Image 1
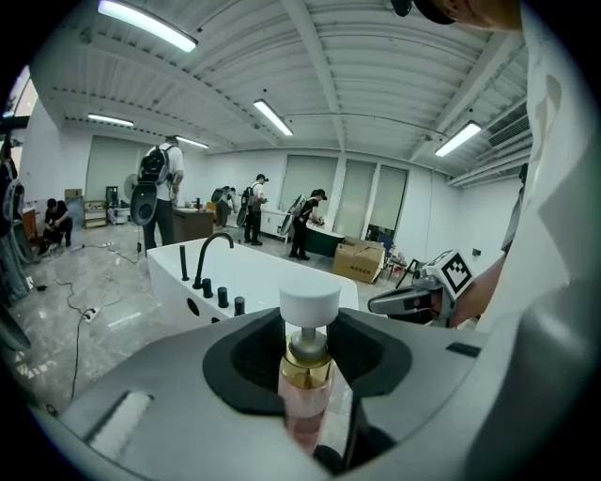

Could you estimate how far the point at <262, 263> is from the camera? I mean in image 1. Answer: Estimated at 1.08 m.
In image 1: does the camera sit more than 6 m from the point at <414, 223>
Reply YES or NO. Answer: NO
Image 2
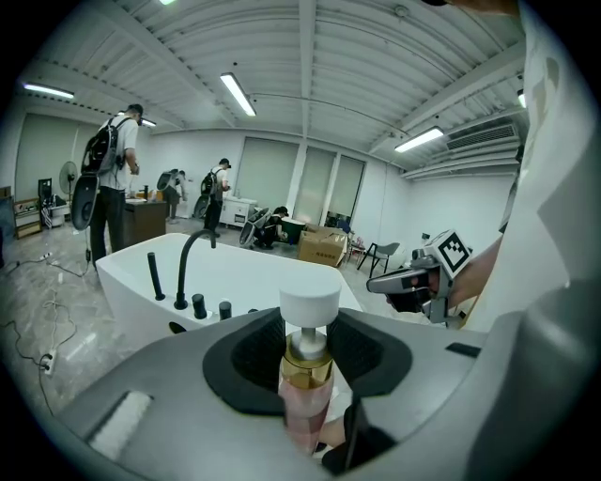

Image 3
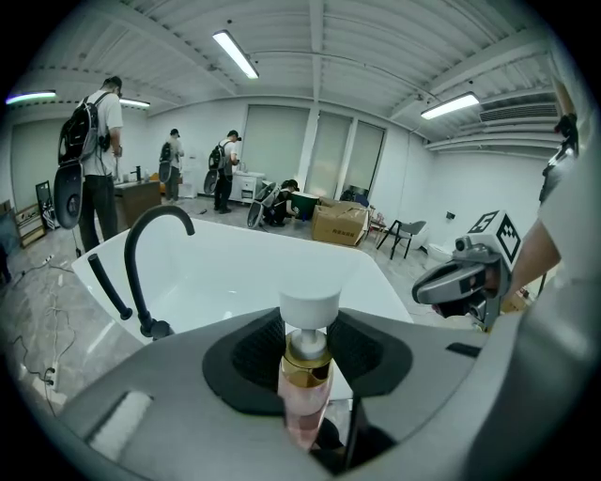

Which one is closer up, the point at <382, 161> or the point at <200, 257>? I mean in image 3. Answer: I'd say the point at <200, 257>.
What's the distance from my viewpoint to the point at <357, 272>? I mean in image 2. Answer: About 2.58 m.
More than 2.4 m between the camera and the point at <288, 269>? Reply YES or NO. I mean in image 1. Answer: NO
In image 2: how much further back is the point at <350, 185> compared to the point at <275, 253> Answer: Approximately 1.01 m.
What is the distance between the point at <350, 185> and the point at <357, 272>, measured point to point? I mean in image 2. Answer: I'd say 2.42 m.
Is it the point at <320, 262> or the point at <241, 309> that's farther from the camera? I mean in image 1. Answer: Looks like the point at <320, 262>.
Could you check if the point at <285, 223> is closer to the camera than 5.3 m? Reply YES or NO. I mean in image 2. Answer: YES
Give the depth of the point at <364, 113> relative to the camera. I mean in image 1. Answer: The point at <364, 113> sits about 1.85 m away.
